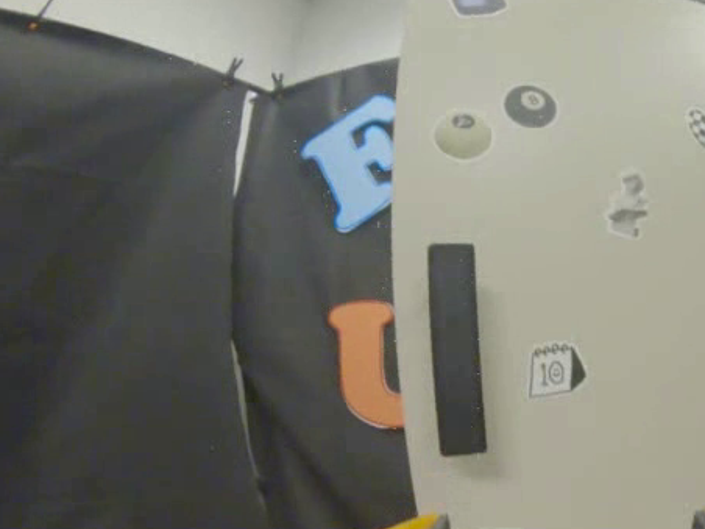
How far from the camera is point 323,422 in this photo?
40.55 inches

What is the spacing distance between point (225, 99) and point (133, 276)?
58.8 cm

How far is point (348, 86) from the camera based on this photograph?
124.4cm

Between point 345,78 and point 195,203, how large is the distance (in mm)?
502

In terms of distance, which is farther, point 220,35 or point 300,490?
point 220,35

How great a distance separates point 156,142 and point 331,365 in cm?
70.2

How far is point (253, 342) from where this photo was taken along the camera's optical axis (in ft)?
3.773

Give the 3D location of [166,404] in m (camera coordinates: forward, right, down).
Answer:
(0.974, -0.406, 0.295)

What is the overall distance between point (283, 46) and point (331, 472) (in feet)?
6.244

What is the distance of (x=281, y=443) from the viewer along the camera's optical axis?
108.2 cm

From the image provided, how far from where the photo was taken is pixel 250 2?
1.913 metres

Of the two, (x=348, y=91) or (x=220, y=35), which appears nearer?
(x=348, y=91)

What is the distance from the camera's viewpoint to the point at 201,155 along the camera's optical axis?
1.205 metres

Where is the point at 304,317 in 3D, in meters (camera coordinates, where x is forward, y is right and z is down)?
(1.106, -0.106, 0.125)

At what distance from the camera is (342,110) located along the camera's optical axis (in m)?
1.230

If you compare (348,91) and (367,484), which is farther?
(348,91)

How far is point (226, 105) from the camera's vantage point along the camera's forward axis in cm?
129.1
